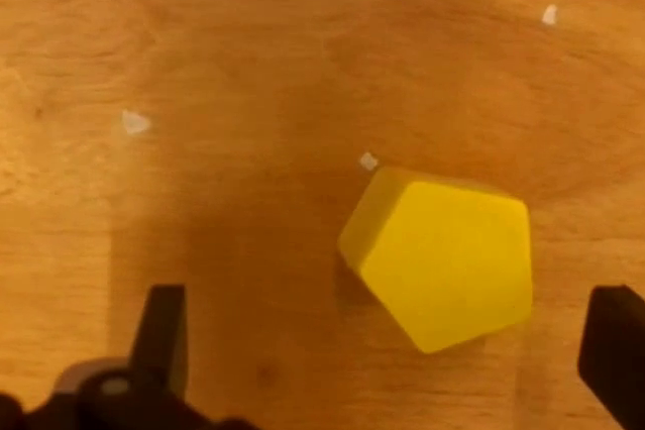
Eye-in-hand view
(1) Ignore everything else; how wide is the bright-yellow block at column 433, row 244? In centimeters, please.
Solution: Just about 4.3 cm.
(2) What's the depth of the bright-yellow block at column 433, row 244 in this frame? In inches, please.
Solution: It's 6.2 in away.
